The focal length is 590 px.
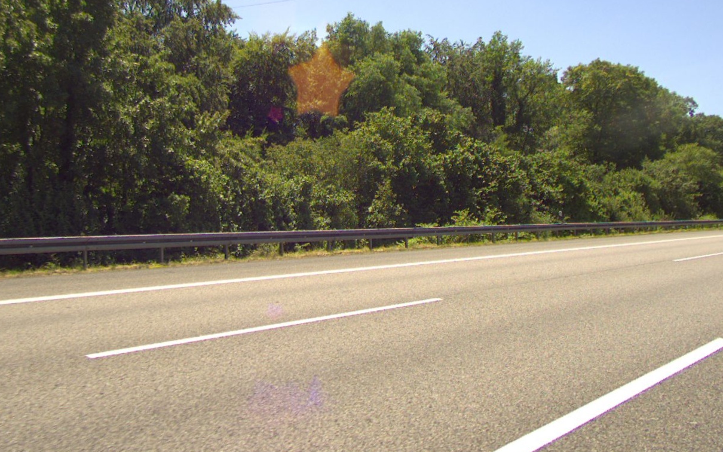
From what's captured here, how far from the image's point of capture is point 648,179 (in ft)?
164

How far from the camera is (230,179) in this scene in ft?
66.1

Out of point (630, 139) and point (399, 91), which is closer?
point (399, 91)

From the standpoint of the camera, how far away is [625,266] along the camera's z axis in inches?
611

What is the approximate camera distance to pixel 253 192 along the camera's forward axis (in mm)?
20697

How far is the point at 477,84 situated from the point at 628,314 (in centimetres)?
7130

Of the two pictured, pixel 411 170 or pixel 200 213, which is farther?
pixel 411 170

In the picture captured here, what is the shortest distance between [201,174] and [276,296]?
10.5 metres

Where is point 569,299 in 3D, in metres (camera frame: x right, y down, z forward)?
(3.16, 1.09, 9.85)

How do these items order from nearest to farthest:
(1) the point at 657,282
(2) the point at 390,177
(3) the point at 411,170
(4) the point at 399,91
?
1. (1) the point at 657,282
2. (2) the point at 390,177
3. (3) the point at 411,170
4. (4) the point at 399,91

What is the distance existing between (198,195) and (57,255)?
5.40 m

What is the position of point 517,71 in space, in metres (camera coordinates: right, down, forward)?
(18.60, -18.09, 75.00)

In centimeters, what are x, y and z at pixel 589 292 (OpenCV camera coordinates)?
(375, 106, 1068)

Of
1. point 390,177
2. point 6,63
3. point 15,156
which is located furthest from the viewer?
point 390,177

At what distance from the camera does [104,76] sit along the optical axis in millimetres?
16597

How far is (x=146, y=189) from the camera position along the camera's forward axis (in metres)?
19.0

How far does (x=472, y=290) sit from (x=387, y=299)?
1.89 m

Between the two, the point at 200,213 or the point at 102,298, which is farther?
the point at 200,213

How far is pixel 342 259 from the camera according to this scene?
15706 millimetres

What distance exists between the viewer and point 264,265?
13.8 metres

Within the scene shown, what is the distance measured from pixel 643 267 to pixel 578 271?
2310 mm

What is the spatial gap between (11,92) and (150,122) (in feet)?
15.4

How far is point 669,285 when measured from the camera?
11.9 metres
